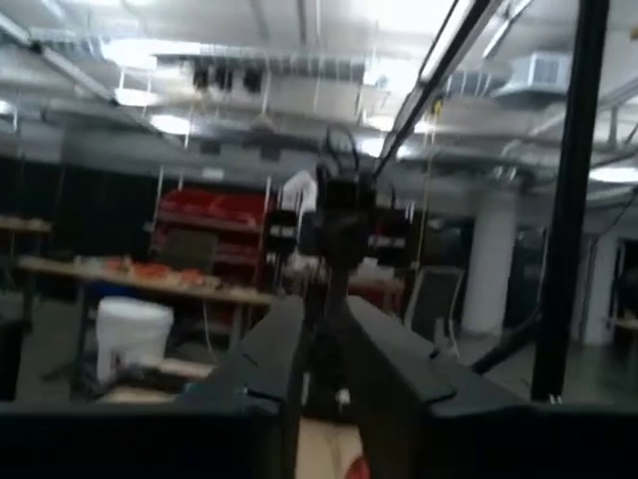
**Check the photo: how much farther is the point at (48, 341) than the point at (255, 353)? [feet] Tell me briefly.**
Estimated 10.7 ft.

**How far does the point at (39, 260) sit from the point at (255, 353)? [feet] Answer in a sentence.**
That's roughly 11.4 ft.

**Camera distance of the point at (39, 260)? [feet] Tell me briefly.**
Around 9.6 ft.

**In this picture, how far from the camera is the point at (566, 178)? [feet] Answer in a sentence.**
The depth is 2.5 ft.

